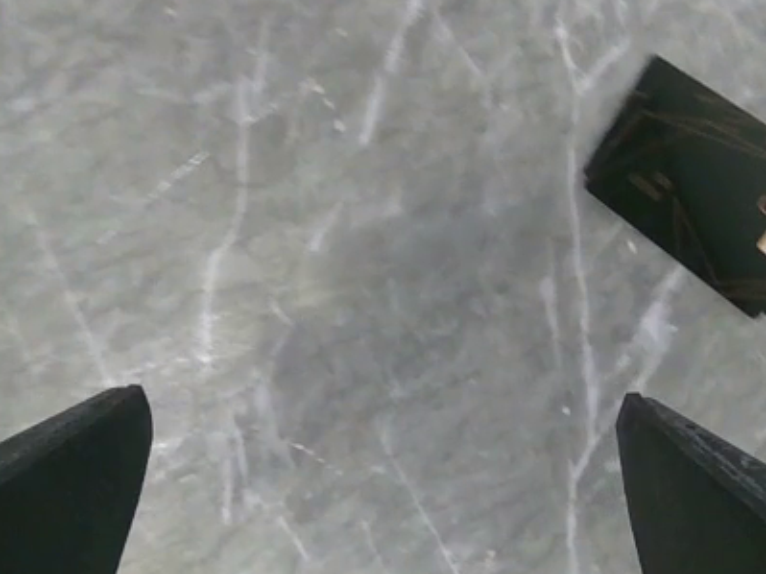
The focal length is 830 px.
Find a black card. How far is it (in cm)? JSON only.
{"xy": [713, 183], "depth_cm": 31.6}
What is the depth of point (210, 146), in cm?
30.7
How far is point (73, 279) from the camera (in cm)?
30.5
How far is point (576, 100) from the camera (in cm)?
31.5
